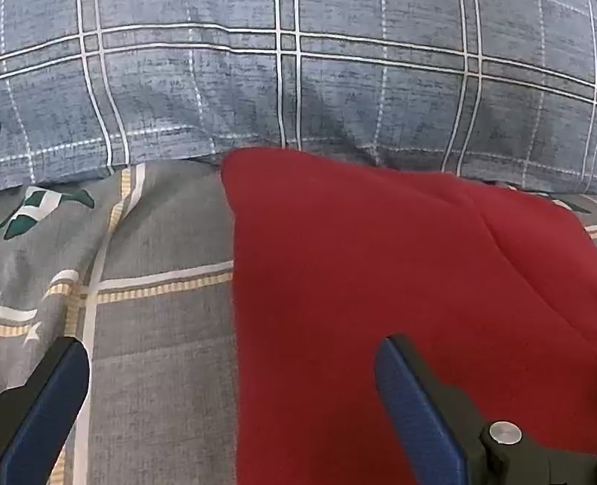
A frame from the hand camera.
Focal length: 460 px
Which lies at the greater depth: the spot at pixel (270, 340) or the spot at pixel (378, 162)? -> The spot at pixel (378, 162)
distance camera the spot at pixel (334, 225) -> 7.7in
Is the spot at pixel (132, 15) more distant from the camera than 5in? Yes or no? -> Yes
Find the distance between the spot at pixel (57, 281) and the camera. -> 8.9in
